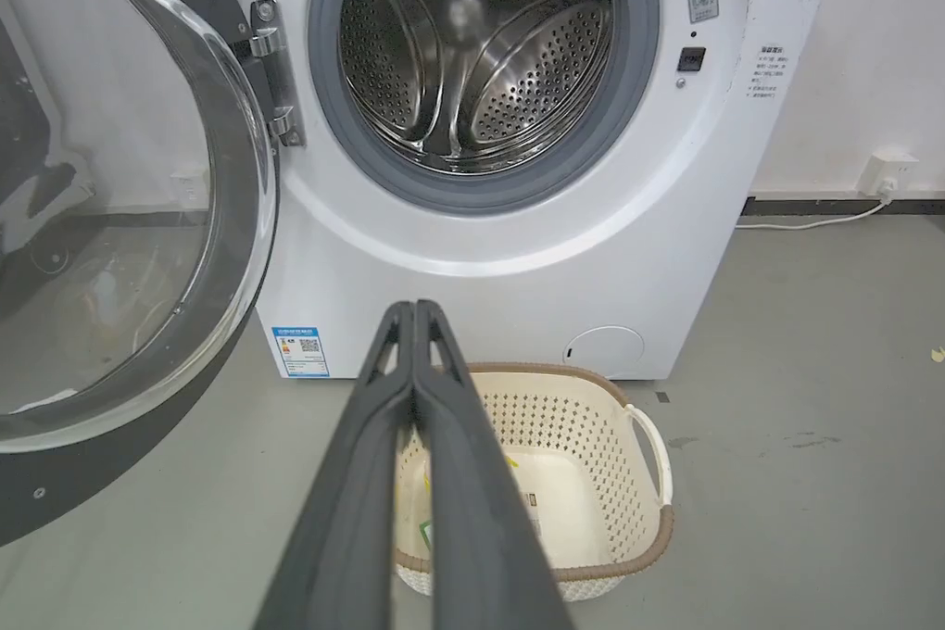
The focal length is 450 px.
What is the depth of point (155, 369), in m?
0.307
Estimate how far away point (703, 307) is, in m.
0.850
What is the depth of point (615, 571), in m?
0.378
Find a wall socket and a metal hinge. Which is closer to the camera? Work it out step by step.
Wall socket: pixel (893, 163), depth ≈ 95.5 cm
Metal hinge: pixel (267, 43), depth ≈ 42.5 cm
Comparison: 42.5 < 95.5
Closer to the camera: metal hinge
